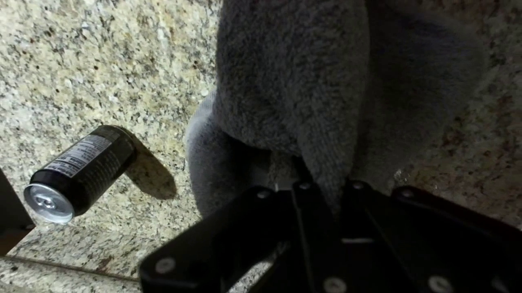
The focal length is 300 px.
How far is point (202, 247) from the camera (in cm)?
9.1
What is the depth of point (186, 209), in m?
0.458
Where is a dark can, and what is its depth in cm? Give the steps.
Location: (69, 183)
Endpoints: (65, 150), (99, 197)
Size in the image = √((99 - 65)² + (197 - 150)²) = 58 px
Real size ≈ 6.3 cm
Depth = focal length · real size / size in the image = 300 · 6.3 / 58 = 32.6 cm
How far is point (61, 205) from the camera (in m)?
0.309
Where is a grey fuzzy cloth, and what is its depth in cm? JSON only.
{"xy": [350, 74], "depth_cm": 13.9}
